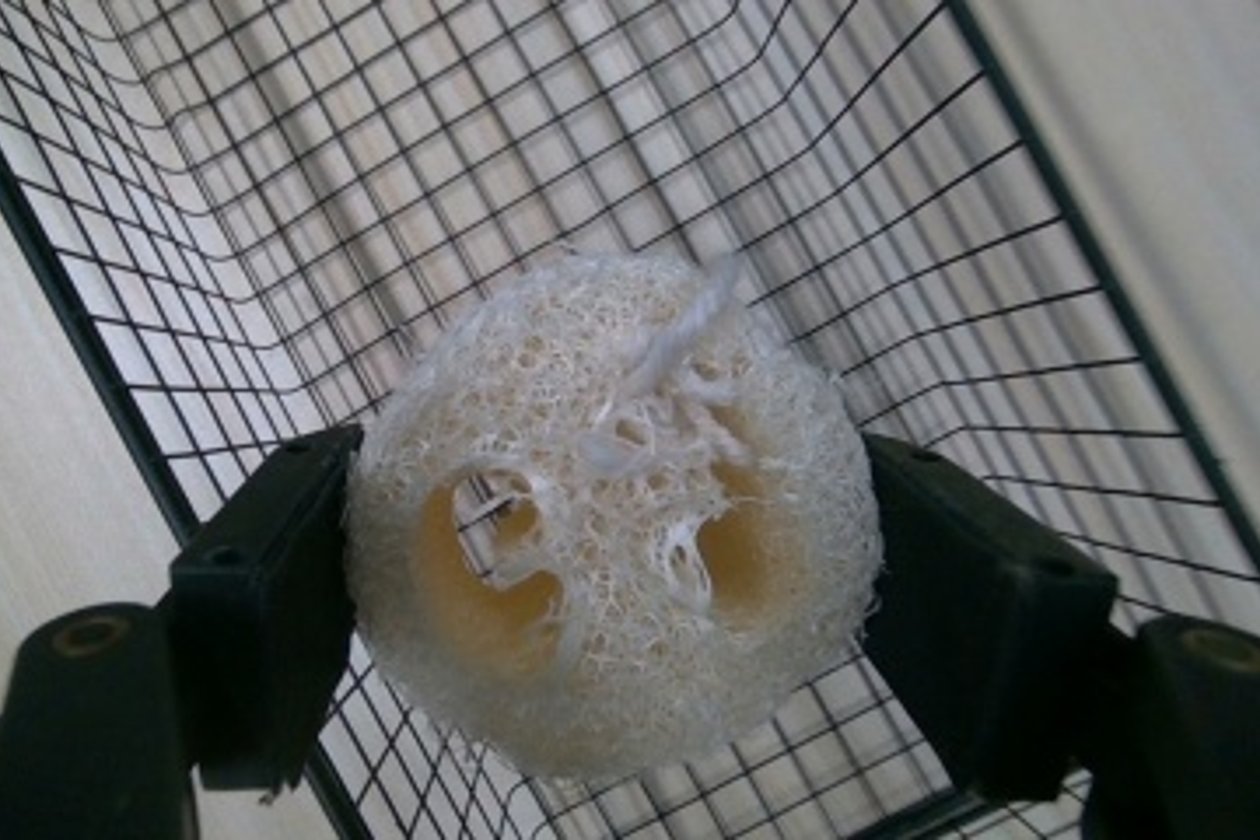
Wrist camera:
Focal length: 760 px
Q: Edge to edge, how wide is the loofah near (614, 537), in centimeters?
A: 5.1 cm.
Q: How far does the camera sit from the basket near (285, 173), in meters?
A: 0.201 m.
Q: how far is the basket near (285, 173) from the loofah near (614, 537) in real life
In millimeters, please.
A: 166 mm.
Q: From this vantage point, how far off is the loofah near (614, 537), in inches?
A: 2.9 in.
